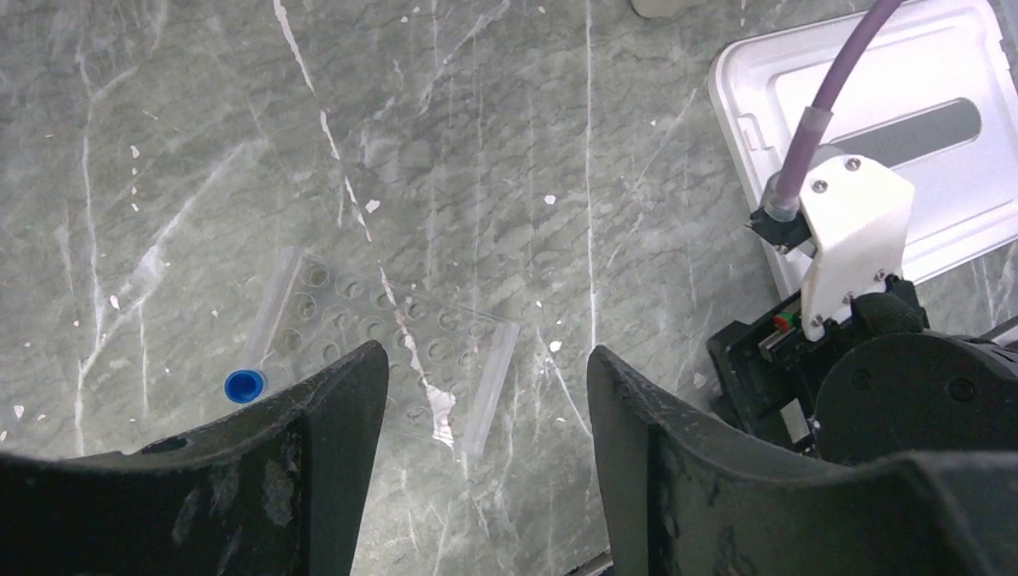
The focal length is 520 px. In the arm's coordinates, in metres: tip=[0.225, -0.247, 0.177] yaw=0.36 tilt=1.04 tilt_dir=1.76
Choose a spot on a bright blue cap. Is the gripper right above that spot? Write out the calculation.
Bright blue cap: at (245, 383)
Spot straight below the gripper: (420, 354)
Offset right in the image ≈ -0.080 m
Offset up in the image ≈ -0.013 m
Image right, in the arm's axes = (cos(yaw), sin(yaw)) = (cos(0.36), sin(0.36)) = (0.936, 0.352)
Image up, in the arm's axes = (-sin(yaw), cos(yaw)) = (-0.352, 0.936)
Move = offset right * image right + offset up * image up = -0.080 * (0.936, 0.352) + (-0.013) * (-0.352, 0.936) = (-0.070, -0.040) m
Goal = tip + move = (0.225, -0.247) + (-0.070, -0.040) = (0.155, -0.287) m
Distance to move = sqrt((-0.070)^2 + (-0.040)^2) = 0.081 m
Lined up (within 0.02 m)? 0.081 >= 0.02, so no
